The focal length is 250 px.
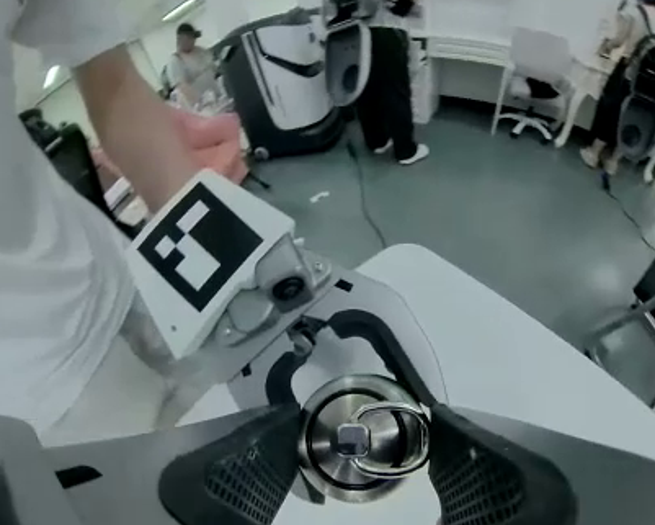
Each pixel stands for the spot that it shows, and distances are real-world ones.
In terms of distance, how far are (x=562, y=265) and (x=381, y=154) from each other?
60.02 inches

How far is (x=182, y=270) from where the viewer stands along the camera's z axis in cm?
11.7

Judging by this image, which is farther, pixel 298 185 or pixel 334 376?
pixel 298 185

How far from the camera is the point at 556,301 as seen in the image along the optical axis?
35.16 inches

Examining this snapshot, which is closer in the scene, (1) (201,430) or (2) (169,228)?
(1) (201,430)

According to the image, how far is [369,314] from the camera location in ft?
0.450

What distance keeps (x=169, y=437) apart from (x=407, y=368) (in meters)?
0.115

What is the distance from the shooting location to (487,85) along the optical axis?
1704 mm

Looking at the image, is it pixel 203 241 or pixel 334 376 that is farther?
pixel 334 376

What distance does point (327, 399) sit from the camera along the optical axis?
98 millimetres

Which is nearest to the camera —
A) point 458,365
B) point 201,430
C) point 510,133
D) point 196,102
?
point 201,430

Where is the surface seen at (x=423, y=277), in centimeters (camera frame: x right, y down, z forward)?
(11.0, 1.6, 26.8)

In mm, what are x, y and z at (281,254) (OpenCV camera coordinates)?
(-23, -4, 124)

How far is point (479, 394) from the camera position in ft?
0.594

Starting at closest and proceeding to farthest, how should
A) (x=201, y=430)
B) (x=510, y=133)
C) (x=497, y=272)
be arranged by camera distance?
1. (x=201, y=430)
2. (x=497, y=272)
3. (x=510, y=133)

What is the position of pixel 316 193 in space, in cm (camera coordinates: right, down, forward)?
(-8.8, -50.3, 180.4)

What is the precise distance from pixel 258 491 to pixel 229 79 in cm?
250.3

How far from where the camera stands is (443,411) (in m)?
0.075

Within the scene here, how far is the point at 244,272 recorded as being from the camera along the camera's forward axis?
0.397ft

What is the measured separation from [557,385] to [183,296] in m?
0.311

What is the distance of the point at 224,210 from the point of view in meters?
0.125

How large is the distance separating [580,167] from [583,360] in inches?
89.69
